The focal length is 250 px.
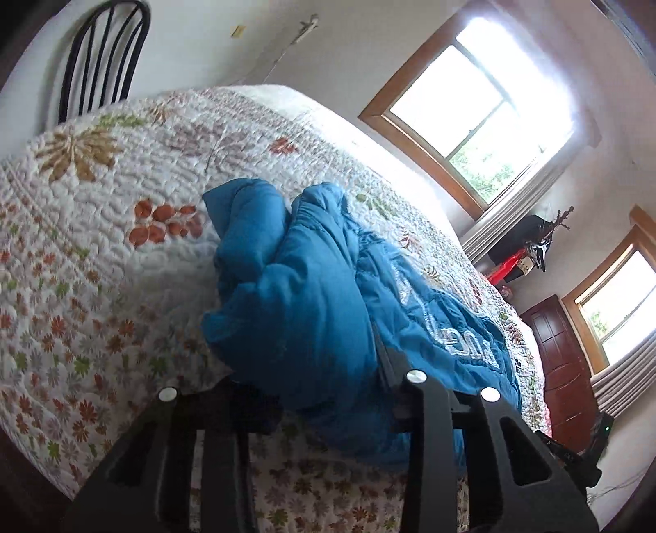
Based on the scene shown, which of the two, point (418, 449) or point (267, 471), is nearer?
point (418, 449)

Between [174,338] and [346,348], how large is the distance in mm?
131

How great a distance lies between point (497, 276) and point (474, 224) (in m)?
0.58

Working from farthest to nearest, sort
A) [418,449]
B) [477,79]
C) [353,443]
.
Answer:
[477,79], [353,443], [418,449]

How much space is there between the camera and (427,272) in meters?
0.47

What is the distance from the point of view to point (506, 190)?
6.282ft

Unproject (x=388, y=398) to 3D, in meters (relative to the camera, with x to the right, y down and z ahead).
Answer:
(0.019, 0.041, 0.072)

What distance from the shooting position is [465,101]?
155.9 centimetres

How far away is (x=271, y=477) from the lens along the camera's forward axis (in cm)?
12.0

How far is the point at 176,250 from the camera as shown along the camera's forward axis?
0.624 feet

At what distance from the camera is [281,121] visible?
55.9cm

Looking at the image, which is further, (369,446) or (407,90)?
(407,90)

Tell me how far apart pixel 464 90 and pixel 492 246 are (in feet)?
4.90

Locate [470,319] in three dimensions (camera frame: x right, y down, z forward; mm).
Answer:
(209, 73, 328)

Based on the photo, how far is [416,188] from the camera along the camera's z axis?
0.97 meters

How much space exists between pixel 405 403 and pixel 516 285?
3174 millimetres

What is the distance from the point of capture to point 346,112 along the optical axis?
1696mm
